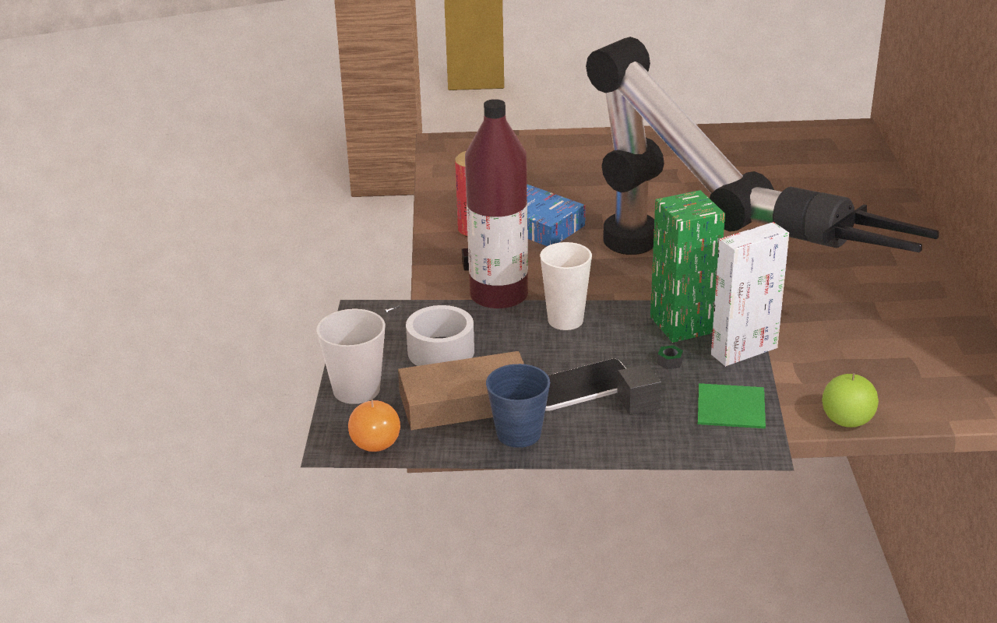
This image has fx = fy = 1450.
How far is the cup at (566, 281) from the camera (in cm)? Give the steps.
True size ≈ 12.6 cm
Edge pixels: (566, 242), (566, 329)
Apparent size = 329 - 242 = 87 px
Distance from the camera = focal length · true size / apparent size = 1450 · 12.6 / 87 = 210.0 cm
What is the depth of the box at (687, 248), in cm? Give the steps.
True size ≈ 21.1 cm
Edge pixels: (684, 339), (690, 192)
Apparent size = √((690 - 684)² + (339 - 192)²) = 147 px
Distance from the camera = focal length · true size / apparent size = 1450 · 21.1 / 147 = 208.1 cm
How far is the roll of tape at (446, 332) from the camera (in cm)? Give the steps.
True size ≈ 9.3 cm
Edge pixels: (407, 338), (473, 329)
Apparent size = √((473 - 407)² + (338 - 329)²) = 67 px
Distance from the camera = focal length · true size / apparent size = 1450 · 9.3 / 67 = 201.3 cm
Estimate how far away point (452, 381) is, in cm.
192.1
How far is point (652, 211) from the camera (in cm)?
238.7
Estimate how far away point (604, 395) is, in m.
1.95
